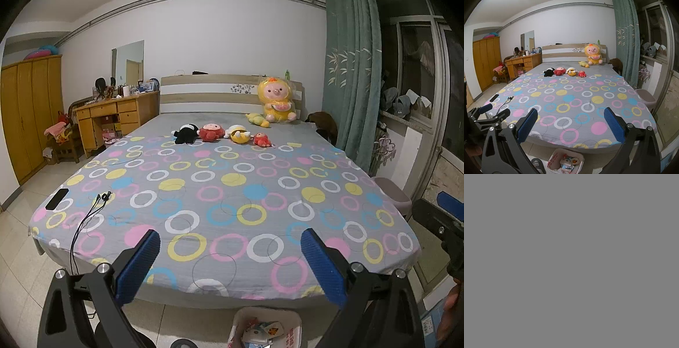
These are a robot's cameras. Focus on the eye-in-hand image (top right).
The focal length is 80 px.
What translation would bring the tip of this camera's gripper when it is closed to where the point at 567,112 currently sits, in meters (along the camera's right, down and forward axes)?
(-0.034, 0.154, 0.454)

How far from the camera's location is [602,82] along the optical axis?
1002mm

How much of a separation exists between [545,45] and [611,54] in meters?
1.892

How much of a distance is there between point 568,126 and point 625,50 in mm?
1594

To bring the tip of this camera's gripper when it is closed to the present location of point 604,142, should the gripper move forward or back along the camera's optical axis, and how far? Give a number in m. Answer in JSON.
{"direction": "forward", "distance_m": 0.219}

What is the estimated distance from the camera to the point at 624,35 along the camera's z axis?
115.9cm

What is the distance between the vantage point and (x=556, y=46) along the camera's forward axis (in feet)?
6.782

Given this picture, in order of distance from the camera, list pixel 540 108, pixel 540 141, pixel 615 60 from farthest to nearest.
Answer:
pixel 615 60 > pixel 540 108 > pixel 540 141

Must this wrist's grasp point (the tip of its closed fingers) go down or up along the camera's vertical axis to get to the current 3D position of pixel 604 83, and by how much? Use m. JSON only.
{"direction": "up", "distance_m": 0.070}

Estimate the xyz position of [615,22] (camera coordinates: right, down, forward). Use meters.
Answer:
(1.164, -1.713, 1.477)

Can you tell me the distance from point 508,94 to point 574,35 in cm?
204.0

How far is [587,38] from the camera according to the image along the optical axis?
1905 mm

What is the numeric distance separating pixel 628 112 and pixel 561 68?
1.124m

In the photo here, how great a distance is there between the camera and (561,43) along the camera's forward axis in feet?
6.765

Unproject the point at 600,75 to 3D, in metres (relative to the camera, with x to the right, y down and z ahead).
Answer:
(0.447, -0.155, 1.212)

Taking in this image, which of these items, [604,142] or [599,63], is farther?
[599,63]

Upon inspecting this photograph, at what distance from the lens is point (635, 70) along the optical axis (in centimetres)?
100.3

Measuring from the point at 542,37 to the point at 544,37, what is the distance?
46 millimetres

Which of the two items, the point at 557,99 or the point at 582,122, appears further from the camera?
the point at 557,99

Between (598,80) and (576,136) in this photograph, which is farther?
(598,80)

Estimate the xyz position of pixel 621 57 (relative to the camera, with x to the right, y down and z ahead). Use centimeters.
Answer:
(115.0, -67.5, 159.4)

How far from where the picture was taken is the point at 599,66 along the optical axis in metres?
1.717

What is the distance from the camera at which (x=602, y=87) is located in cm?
88.8

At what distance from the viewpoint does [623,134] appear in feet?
0.211

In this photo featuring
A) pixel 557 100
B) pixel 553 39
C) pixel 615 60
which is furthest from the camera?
pixel 553 39

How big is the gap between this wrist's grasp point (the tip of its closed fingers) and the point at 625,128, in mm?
85

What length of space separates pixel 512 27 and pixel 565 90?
3429 mm
